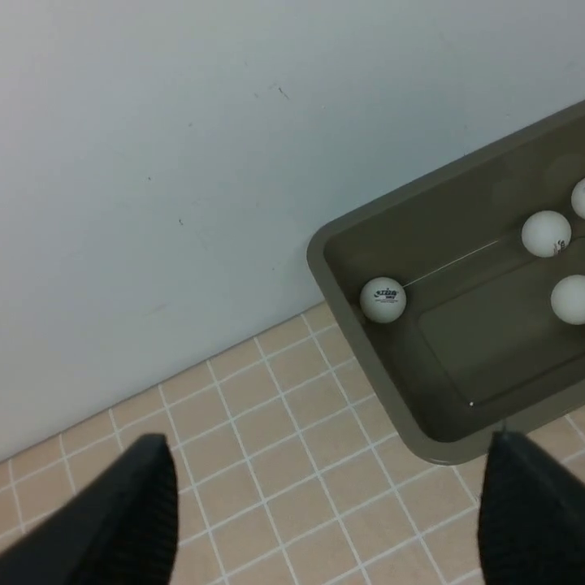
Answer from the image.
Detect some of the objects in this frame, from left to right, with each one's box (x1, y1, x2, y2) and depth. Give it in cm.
1. white ping pong ball: [359, 277, 406, 323]; 61.6 cm
2. white ping pong ball: [522, 210, 571, 258]; 62.1 cm

